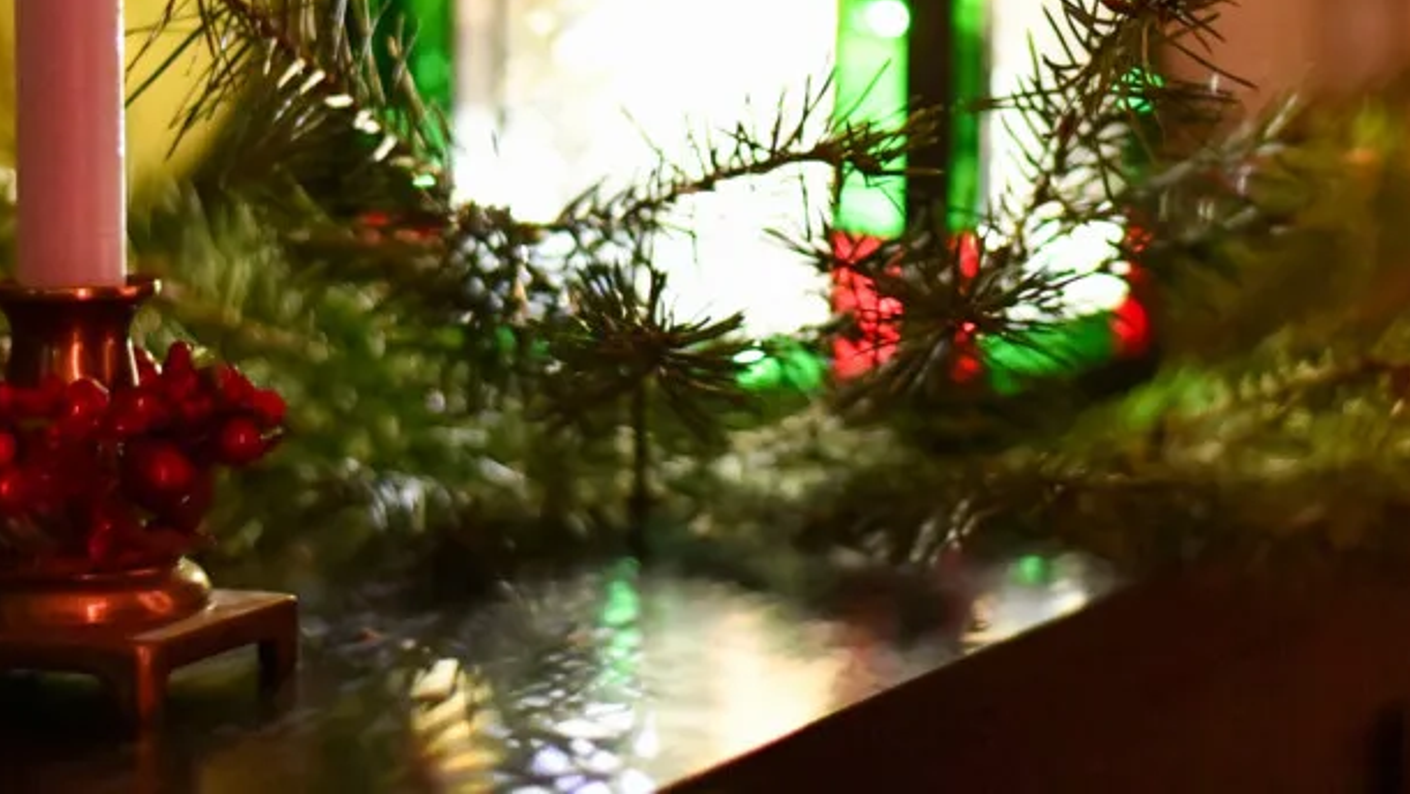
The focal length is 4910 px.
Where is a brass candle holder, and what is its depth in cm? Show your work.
Pixel: (61, 587)
Edges: (65, 670), (77, 289)
Span in the image = sqrt((77 - 65)^2 + (670 - 289)^2) = 381 px
Physical span ≈ 7.4 cm
Distance = focal length * physical span / span in the image = 4910 * 7.4 / 381 = 95.4 cm
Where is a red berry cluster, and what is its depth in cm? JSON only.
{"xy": [21, 462], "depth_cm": 94.2}
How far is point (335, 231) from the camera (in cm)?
106.7
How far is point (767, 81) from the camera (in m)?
1.131
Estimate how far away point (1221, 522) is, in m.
1.098
